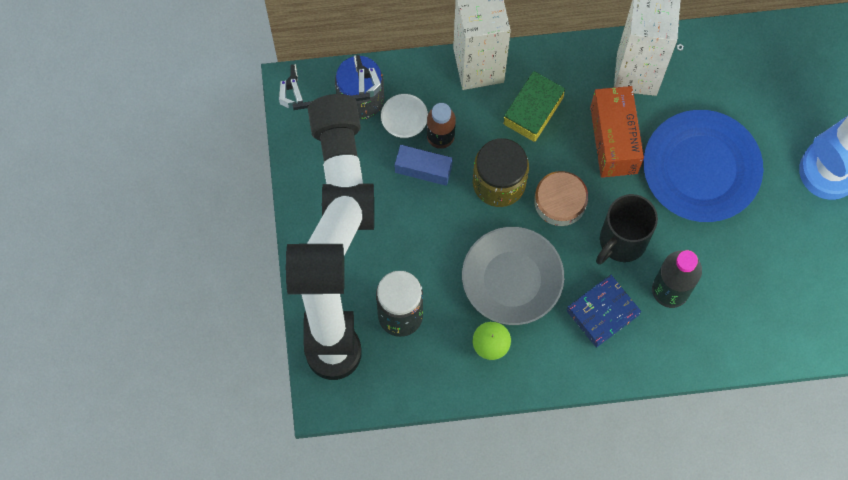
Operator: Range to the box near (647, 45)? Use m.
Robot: about 2.42 m
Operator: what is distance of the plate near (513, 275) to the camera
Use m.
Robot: about 2.51 m
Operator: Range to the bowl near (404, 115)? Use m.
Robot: about 2.59 m
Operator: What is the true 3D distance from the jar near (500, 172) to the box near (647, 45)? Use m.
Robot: about 0.30 m
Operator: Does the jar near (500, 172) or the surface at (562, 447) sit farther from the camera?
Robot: the surface at (562, 447)
